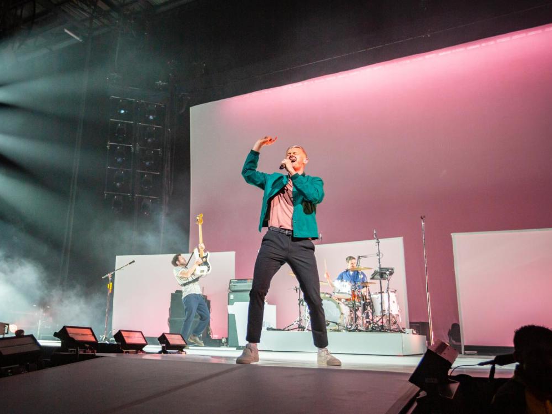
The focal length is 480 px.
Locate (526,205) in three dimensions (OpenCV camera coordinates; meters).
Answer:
(3.68, -0.03, 7.29)

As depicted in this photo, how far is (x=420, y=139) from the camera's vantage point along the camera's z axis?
798 cm

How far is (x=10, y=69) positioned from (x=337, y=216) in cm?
771

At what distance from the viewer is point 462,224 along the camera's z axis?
24.9 ft

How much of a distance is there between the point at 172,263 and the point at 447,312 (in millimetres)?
4262

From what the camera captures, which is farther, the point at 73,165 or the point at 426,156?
the point at 73,165

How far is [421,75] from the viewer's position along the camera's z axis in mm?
8051

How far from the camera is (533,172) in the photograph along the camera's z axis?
732cm

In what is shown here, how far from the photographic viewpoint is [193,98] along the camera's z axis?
32.4 ft

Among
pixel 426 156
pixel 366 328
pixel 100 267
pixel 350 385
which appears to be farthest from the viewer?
pixel 100 267

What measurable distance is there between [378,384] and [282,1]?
299 inches

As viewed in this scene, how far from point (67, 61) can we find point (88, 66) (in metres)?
0.69

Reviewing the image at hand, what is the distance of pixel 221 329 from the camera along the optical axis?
8.64 meters

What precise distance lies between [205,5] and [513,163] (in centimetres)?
604

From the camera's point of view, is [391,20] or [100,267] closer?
[391,20]

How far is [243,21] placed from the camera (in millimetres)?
8717

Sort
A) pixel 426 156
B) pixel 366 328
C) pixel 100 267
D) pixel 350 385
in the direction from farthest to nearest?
pixel 100 267
pixel 426 156
pixel 366 328
pixel 350 385

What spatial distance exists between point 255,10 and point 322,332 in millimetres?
6851

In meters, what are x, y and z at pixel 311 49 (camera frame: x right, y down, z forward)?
(0.60, -2.69, 8.30)

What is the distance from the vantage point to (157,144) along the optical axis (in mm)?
9591

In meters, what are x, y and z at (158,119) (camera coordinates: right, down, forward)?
(-2.37, -1.78, 9.69)

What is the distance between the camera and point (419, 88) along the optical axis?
8046 mm
